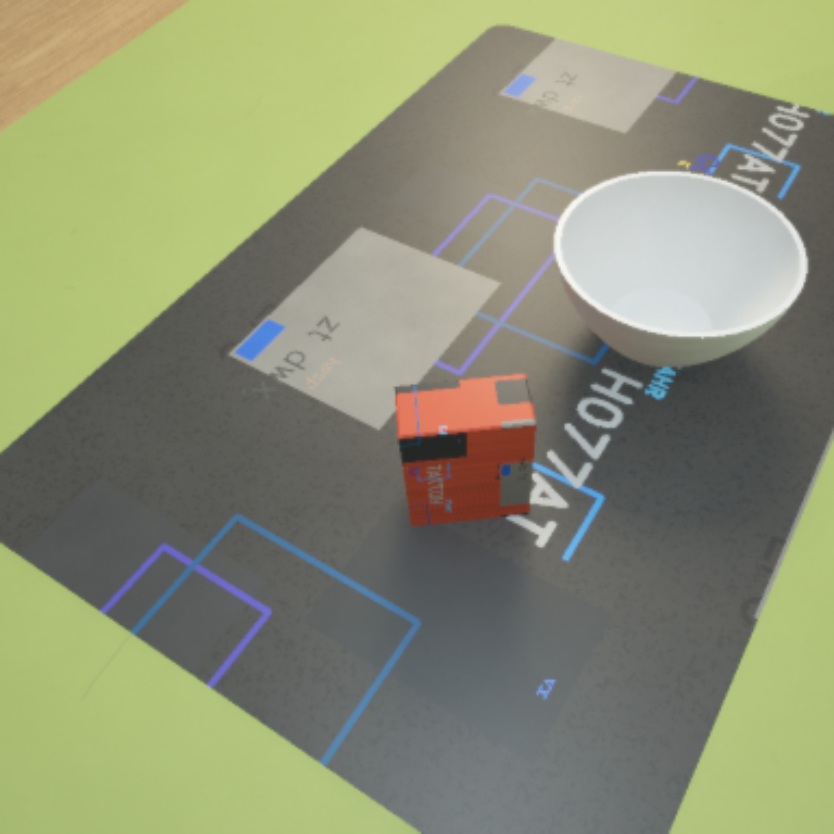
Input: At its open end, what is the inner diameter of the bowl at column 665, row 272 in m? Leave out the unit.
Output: 0.102
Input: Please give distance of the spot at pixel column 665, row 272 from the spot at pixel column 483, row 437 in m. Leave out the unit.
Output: 0.170
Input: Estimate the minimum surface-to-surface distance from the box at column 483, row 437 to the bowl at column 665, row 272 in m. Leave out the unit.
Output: 0.053
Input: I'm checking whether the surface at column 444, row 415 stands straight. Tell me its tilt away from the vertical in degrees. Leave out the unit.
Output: 90
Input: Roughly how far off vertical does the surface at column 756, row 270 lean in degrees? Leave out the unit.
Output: 29
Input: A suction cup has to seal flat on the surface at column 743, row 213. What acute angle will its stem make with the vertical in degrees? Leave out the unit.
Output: 74
